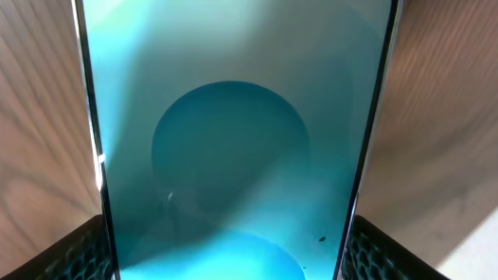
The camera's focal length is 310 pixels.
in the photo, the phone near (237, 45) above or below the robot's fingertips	above
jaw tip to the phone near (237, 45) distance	6 centimetres
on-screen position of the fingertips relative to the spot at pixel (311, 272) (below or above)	above
